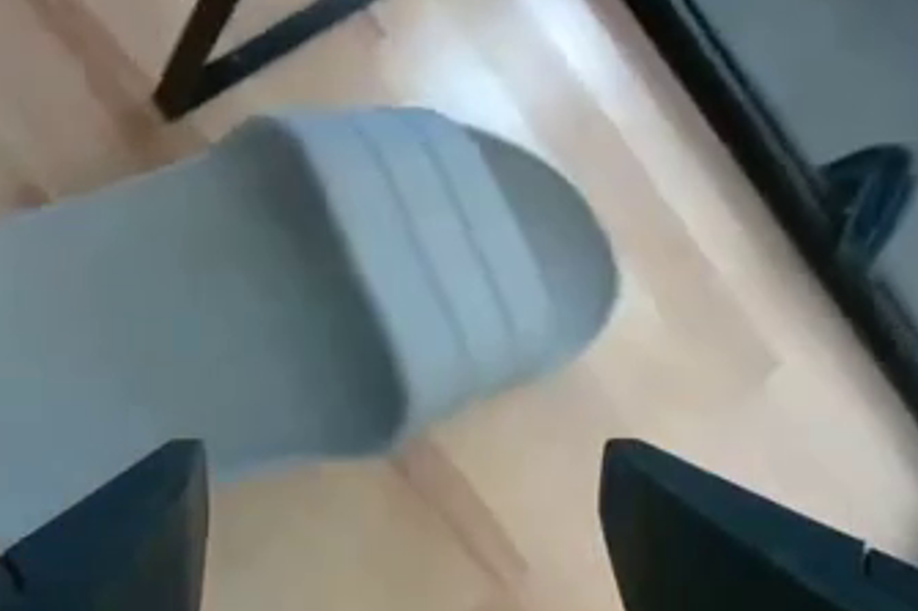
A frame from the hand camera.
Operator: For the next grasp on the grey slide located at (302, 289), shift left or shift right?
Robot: Left.
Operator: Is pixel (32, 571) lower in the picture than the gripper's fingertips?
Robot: Yes.
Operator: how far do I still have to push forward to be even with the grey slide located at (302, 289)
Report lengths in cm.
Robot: Roughly 17 centimetres.
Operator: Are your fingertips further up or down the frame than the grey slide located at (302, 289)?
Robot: Down.
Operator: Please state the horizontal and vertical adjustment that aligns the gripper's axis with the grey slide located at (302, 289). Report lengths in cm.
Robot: Left 3 centimetres, then down 3 centimetres.
